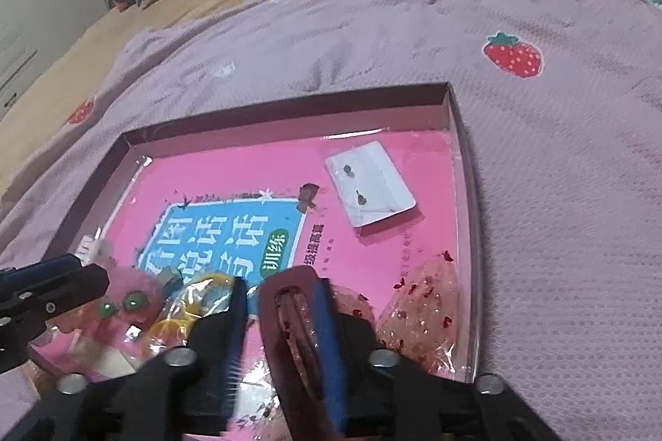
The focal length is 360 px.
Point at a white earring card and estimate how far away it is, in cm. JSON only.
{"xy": [371, 185], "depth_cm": 21.4}
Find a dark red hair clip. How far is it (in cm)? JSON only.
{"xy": [289, 342], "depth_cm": 13.7}
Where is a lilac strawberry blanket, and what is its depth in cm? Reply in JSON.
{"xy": [574, 226], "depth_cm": 15.0}
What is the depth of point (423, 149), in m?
0.229
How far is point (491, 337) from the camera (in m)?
0.140
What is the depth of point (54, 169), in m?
0.392
